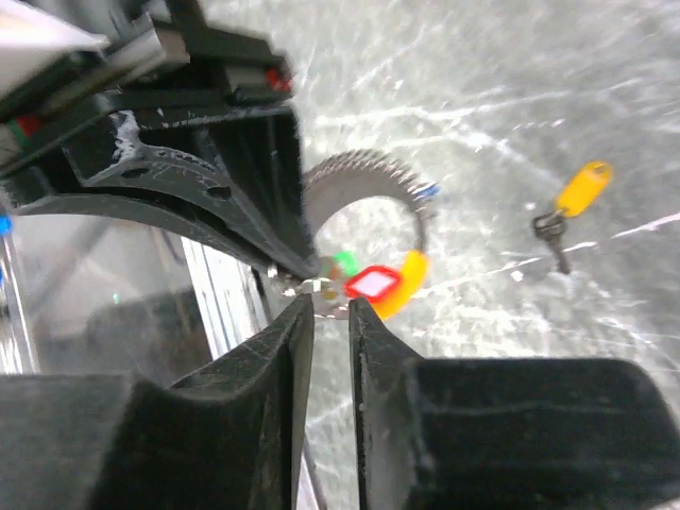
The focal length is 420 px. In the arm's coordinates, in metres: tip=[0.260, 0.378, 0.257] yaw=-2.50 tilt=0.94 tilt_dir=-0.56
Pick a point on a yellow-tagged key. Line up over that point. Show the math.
Yellow-tagged key: at (593, 177)
Where the gripper would land: (465, 263)
Gap right in the picture ~ 0.098 m
Gap up in the picture ~ 0.071 m
Picture right, in the arm's axes = (cos(yaw), sin(yaw)) = (cos(-2.50), sin(-2.50)) = (-0.801, -0.598)
Picture up, in the arm's axes = (-sin(yaw), cos(yaw)) = (0.598, -0.801)
Move = gap right * picture right + gap up * picture up = 0.098 * (-0.801, -0.598) + 0.071 * (0.598, -0.801) = (-0.036, -0.115) m
New position = tip + move = (0.260, 0.378) + (-0.036, -0.115) = (0.224, 0.263) m
Distance to move = sqrt((-0.036)**2 + (-0.115)**2) = 0.121 m
Already lined up (within 0.02 m)? 0.121 >= 0.02, so no
